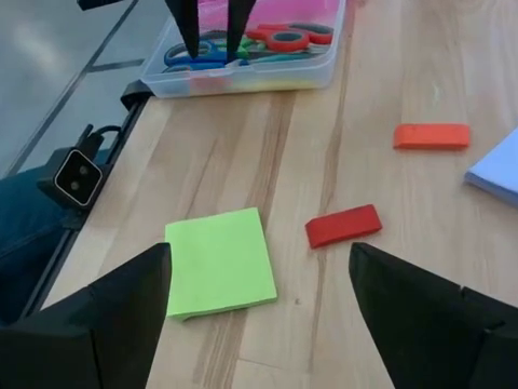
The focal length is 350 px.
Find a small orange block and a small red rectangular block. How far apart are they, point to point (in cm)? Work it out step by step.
Small orange block: pixel (426, 136), depth ≈ 26.0 cm
Small red rectangular block: pixel (352, 223), depth ≈ 24.3 cm
Difference across the image ≈ 8.9 cm
Depth difference = 26.0 − 24.3 = 1.7 cm
Straight-line distance = √(difference across the image² + depth difference²) = √(8.9² + 1.7²) = 9.1 cm
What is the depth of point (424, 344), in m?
0.072
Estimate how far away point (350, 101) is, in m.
0.315
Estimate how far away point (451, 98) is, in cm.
27.9
